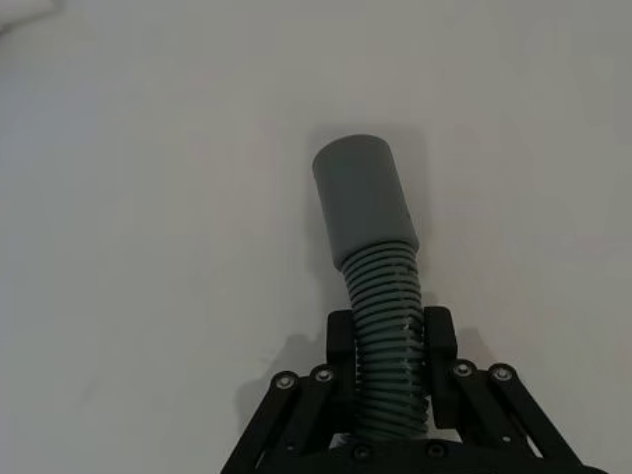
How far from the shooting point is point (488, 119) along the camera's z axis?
8.37 inches

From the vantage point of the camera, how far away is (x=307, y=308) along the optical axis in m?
0.189

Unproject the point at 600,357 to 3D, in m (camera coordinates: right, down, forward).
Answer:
(0.095, 0.040, 0.175)

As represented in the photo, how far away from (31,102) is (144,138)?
53 millimetres

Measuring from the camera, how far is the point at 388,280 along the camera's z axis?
162 millimetres

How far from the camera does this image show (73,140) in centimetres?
22.5

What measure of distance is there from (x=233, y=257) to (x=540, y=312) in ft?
0.357

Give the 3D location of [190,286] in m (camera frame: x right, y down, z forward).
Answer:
(-0.043, 0.017, 0.196)

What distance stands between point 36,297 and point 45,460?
0.054 meters

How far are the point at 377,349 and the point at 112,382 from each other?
90 mm

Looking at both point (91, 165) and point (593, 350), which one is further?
point (91, 165)

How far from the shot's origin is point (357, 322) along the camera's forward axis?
16.3 cm

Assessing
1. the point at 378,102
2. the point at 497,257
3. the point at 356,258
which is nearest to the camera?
the point at 356,258

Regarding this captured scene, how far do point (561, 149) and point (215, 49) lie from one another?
0.149m

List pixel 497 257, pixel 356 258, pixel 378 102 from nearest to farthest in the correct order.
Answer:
pixel 356 258, pixel 497 257, pixel 378 102

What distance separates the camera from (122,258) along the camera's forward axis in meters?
0.203

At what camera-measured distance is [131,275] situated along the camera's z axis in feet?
0.655

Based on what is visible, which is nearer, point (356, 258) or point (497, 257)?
point (356, 258)

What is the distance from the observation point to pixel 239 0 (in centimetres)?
24.3

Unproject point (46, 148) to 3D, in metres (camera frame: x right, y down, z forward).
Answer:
(-0.106, -0.035, 0.225)

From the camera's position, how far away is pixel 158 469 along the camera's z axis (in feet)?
0.581

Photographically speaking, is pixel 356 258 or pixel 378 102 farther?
pixel 378 102

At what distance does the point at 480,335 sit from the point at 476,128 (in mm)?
82
